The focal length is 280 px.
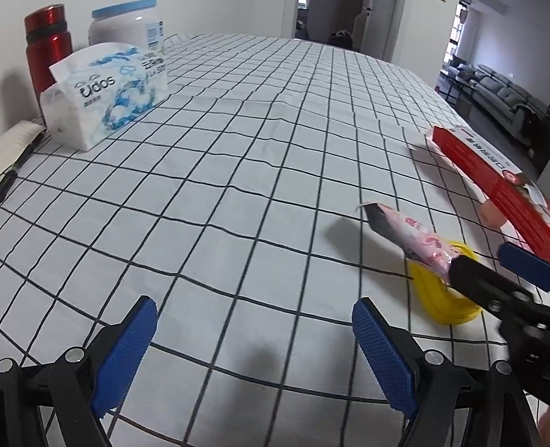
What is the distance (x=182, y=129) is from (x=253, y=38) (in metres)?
0.696

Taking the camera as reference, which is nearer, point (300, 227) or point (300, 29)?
point (300, 227)

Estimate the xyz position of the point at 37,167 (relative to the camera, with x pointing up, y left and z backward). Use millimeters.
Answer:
(67, 274, -226)

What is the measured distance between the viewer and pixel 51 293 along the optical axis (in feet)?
0.453

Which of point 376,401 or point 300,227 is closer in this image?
point 376,401

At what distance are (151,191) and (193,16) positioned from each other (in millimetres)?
963

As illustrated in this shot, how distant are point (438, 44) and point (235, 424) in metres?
2.399

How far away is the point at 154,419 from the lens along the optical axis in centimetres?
10.4

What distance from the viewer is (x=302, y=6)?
4.305 metres

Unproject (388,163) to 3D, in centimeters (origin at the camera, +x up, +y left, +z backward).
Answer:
(6.9, -13.3, -29.7)

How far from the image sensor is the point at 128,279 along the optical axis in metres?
0.158

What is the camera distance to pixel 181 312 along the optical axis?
0.491ft

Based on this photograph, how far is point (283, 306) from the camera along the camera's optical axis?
0.536 ft

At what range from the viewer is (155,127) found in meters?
0.293

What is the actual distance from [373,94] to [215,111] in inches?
13.04

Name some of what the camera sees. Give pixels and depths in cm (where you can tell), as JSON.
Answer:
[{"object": "tissue pack", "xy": [107, 98], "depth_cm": 24.1}, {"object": "red flask", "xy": [47, 44]}, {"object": "blue lid", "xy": [124, 7], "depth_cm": 29.6}]

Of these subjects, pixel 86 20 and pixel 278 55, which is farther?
pixel 278 55

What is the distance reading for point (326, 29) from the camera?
4.421 m
